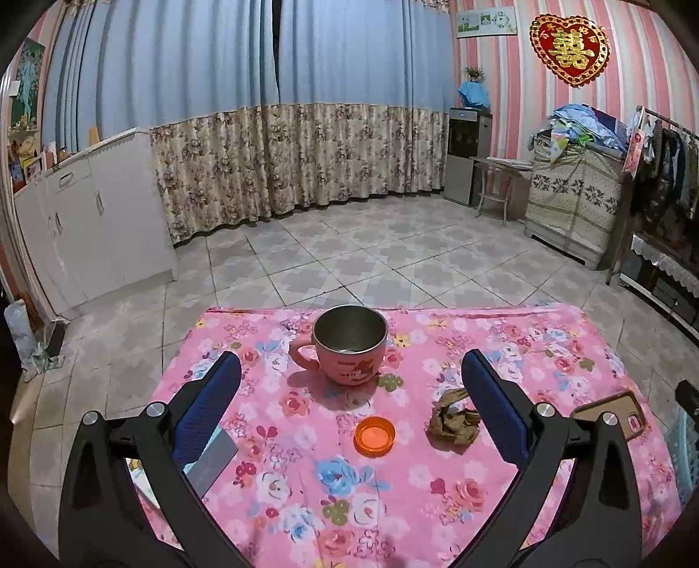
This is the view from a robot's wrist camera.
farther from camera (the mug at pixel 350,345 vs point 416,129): point 416,129
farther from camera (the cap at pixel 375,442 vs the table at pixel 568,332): table
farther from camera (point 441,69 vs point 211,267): point 441,69
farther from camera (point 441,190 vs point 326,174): point 441,190
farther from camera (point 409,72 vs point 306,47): point 409,72
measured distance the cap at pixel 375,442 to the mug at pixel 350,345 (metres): 0.12
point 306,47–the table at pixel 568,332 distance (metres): 2.40
